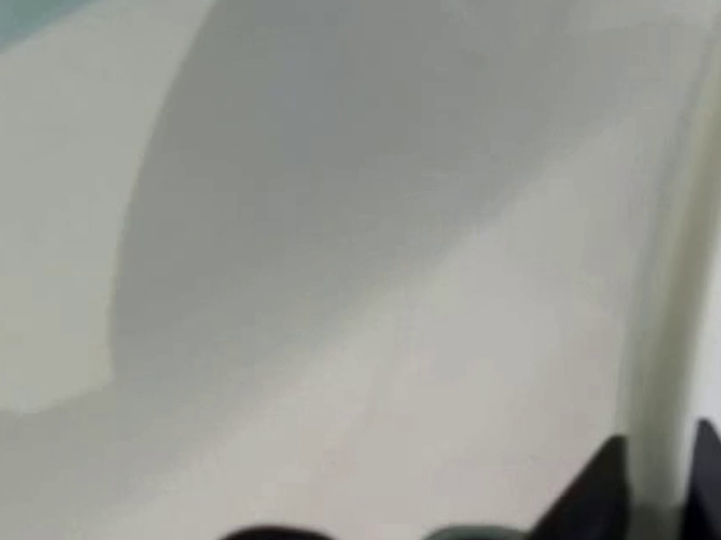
What depth does the camera see the spot at 233,402 at (mm)? 301
distance camera the spot at 586,149
I need it in mm. 375
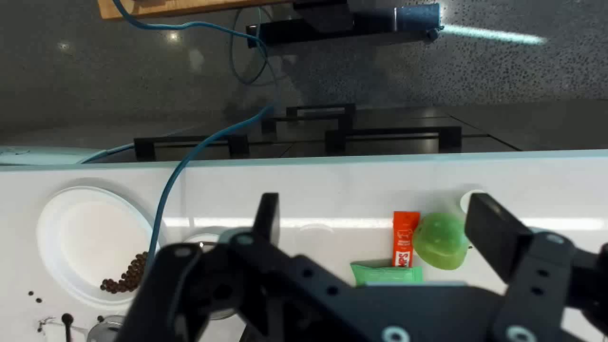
What depth does the camera see the spot at 511,207 at (mm)? 452
distance camera the green fruit at 441,240
I need it in mm. 416
